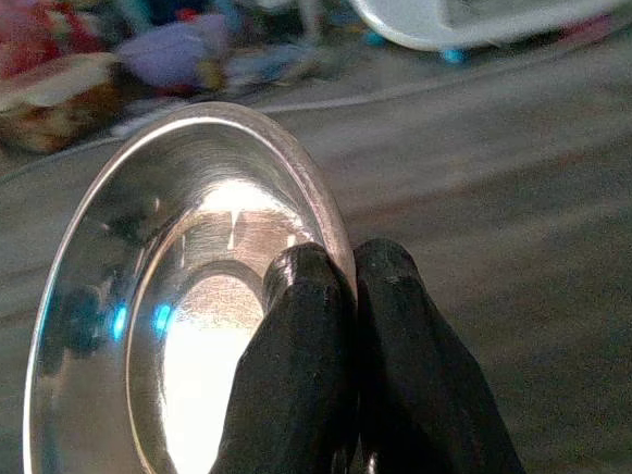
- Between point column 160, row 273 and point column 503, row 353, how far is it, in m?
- Approx. 0.130 meters
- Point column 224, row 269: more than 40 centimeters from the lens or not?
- No
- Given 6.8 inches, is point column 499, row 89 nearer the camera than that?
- No
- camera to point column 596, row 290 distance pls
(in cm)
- Approx. 16.0 centimeters
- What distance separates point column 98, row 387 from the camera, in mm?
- Approx. 166 millimeters
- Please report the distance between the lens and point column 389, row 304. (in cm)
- Approx. 7.3 centimeters
